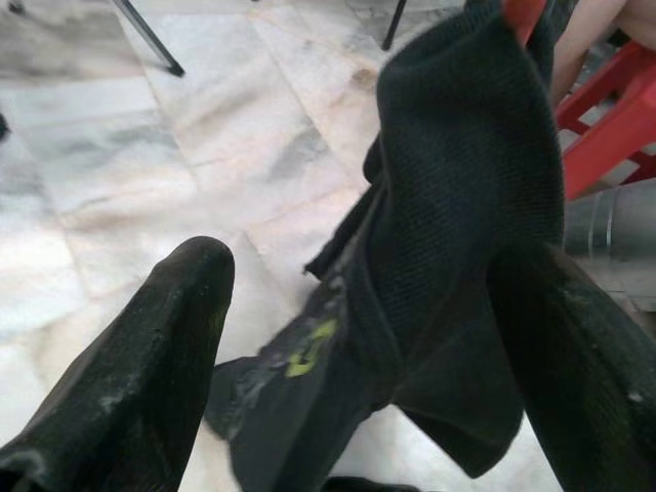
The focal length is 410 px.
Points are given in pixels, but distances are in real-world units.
Point (146, 133) lies at a distance from point (463, 176) of about 96.9 cm.
The camera sees point (463, 176) at a depth of 9.6 cm.
The depth of point (216, 245) is 9.8 cm.
The camera's distance to point (146, 133) comes out to 92.4 cm.
For point (258, 141) versus point (188, 301), the deeper object is point (258, 141).
The z-distance from the camera to point (346, 56) is 112.9 cm.
